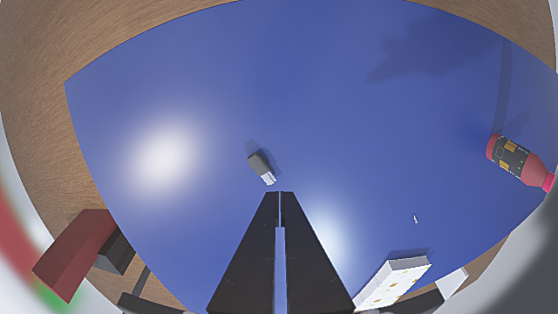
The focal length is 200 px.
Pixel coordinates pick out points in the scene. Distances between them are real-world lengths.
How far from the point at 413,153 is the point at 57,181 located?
2770 millimetres

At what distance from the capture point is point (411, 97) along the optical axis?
0.624ft

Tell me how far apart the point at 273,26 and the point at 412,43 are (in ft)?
0.514

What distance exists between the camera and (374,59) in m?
0.175

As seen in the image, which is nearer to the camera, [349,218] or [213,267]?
[349,218]

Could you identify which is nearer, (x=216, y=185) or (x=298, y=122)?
(x=298, y=122)

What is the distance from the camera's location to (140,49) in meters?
0.162

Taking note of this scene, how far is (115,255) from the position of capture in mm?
1064

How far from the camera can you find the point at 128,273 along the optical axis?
5.660 feet

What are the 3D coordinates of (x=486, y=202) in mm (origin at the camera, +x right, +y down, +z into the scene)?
(485, 107, 275)

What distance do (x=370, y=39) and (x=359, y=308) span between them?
1.707 feet

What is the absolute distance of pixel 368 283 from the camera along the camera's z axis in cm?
34.2

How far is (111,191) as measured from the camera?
238mm

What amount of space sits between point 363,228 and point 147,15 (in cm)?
132.8

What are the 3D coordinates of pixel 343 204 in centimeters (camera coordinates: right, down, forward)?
(8.4, 6.2, 24.7)

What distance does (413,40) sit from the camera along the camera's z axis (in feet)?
0.534
